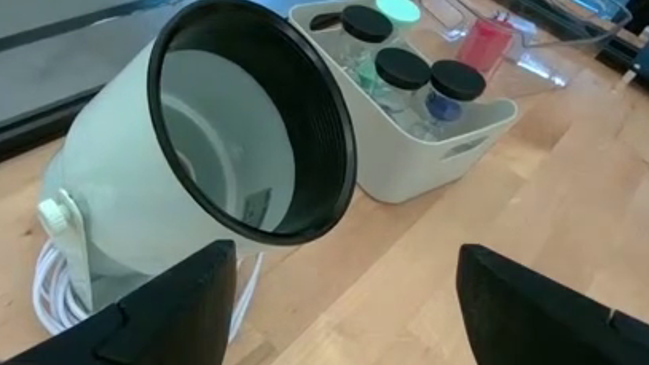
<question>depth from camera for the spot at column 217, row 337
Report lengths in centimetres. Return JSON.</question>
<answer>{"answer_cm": 9.1}</answer>
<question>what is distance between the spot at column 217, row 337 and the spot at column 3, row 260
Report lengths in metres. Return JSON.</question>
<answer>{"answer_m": 0.291}</answer>
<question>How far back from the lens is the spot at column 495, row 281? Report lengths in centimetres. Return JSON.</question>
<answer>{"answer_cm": 9.0}</answer>
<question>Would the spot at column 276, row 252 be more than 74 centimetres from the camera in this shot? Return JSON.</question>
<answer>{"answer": false}</answer>
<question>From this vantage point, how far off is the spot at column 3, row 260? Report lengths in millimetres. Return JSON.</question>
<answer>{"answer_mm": 315}</answer>
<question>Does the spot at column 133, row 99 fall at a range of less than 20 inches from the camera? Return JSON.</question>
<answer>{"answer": true}</answer>
